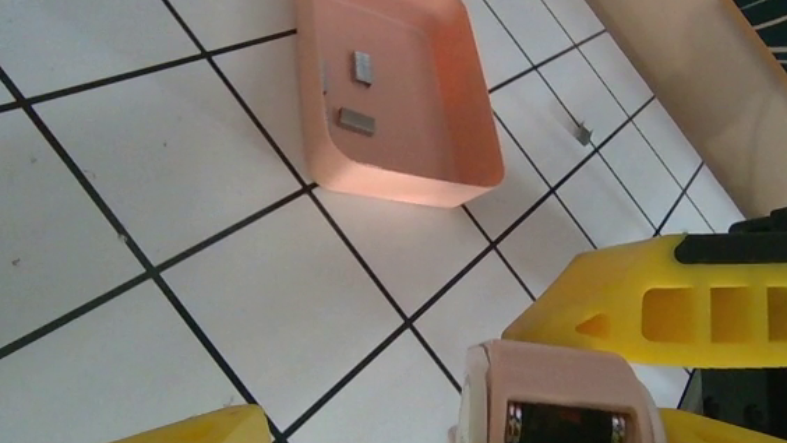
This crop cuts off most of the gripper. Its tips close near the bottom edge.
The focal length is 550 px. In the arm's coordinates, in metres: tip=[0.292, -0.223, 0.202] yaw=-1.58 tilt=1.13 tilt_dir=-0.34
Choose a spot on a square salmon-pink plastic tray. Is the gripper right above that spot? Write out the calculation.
Square salmon-pink plastic tray: pixel (468, 125)
Going straight down, the gripper lands at: (452, 433)
Gap right in the picture ~ 0.127 m
Gap up in the picture ~ 0.261 m
Picture right, in the arm's axes = (cos(yaw), sin(yaw)) = (cos(-1.58), sin(-1.58)) = (-0.009, -1.000)
Picture up, in the arm's axes = (-sin(yaw), cos(yaw)) = (1.000, -0.009)
Move = gap right * picture right + gap up * picture up = 0.127 * (-0.009, -1.000) + 0.261 * (1.000, -0.009) = (0.260, -0.129) m
New position = tip + move = (0.292, -0.223) + (0.260, -0.129) = (0.552, -0.352) m
Distance to move = sqrt(0.260**2 + (-0.129)**2) = 0.290 m
Lined up (within 0.02 m)? 0.290 >= 0.02, so no
